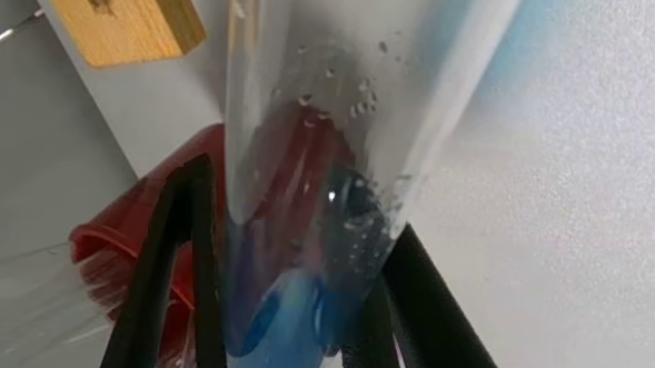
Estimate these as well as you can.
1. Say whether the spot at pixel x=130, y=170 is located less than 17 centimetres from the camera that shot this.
Nope.
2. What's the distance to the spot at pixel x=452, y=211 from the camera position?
~26.6 centimetres.
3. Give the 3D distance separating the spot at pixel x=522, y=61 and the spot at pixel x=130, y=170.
~24.8 centimetres.
